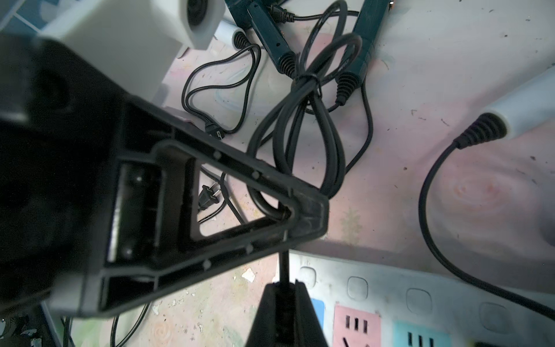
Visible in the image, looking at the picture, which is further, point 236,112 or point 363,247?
point 236,112

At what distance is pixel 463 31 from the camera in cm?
22.1

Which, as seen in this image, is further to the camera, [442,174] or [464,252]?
[442,174]

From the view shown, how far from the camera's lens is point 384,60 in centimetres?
24.6

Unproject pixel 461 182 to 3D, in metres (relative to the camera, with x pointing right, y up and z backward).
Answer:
(0.167, -0.003, -0.179)

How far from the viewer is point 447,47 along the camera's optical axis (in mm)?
222

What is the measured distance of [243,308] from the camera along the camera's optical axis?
0.213 metres

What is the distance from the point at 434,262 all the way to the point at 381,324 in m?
0.071

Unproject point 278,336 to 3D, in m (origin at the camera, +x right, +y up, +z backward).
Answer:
(0.000, -0.047, -0.063)

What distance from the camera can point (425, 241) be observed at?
0.571 ft

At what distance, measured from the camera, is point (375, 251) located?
186 mm

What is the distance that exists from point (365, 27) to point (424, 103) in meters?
0.110

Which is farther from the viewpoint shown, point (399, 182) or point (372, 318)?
point (399, 182)

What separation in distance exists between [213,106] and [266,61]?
0.114 meters

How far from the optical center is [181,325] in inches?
9.16

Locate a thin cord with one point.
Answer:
(283, 264)

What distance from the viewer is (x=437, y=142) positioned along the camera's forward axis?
19.6 cm
